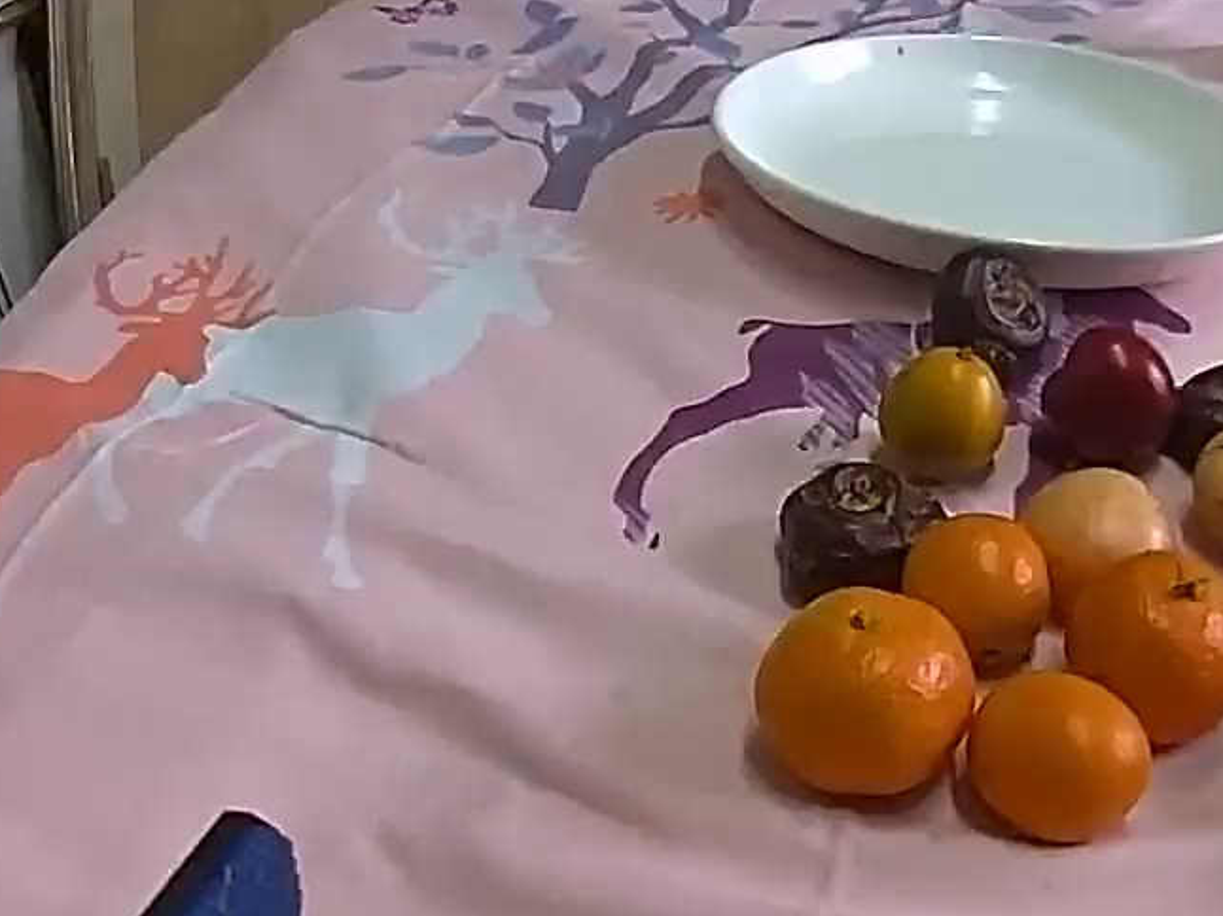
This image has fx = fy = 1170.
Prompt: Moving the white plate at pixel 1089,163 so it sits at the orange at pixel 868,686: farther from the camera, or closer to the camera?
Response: closer

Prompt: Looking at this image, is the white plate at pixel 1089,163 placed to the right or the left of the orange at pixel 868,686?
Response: right

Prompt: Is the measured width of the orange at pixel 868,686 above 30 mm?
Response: yes

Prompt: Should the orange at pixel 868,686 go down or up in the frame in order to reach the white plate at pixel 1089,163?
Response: up

